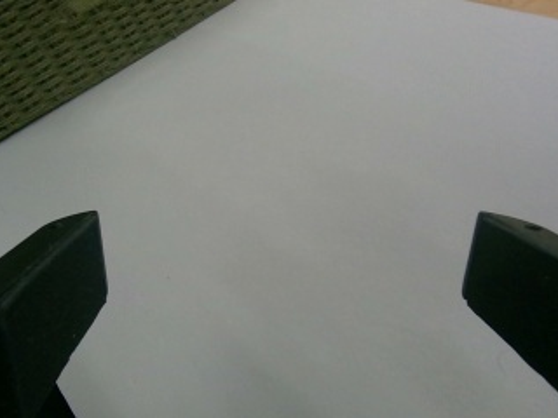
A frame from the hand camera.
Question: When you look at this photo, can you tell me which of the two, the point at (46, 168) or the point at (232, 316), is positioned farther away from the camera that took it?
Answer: the point at (46, 168)

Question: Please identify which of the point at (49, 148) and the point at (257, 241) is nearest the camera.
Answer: the point at (257, 241)

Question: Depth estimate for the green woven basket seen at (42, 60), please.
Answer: 0.351m

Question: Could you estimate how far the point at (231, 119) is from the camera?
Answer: 0.340m

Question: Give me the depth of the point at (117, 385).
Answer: 0.212m

